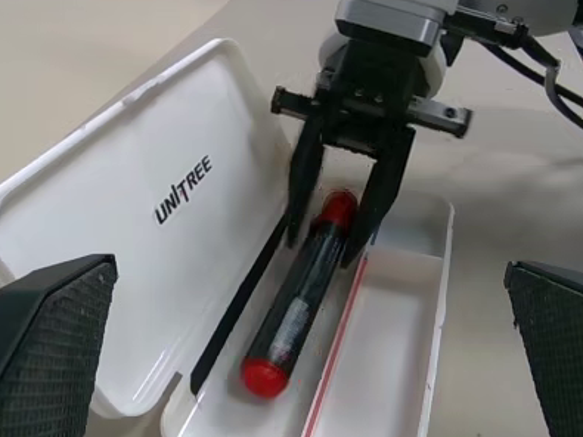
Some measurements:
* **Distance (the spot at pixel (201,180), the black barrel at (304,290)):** 0.07m
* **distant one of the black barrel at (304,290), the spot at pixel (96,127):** the black barrel at (304,290)
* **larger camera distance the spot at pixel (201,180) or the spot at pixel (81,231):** the spot at pixel (201,180)
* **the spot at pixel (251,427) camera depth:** 0.21m
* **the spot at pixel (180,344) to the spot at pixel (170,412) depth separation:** 0.04m
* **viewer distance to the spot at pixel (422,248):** 0.29m
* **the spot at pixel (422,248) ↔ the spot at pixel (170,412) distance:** 0.16m
